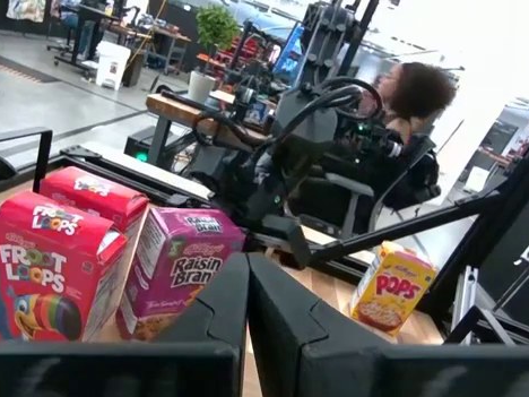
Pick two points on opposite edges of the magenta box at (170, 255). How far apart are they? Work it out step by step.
Physical size ~ 12.7 cm
Edge pixels: (116, 313), (215, 209)
Size in pixels = sqrt((215 - 116)**2 + (313 - 209)**2) = 144 px
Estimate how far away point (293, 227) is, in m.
0.332
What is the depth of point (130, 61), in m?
4.716
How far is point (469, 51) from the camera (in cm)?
382.7
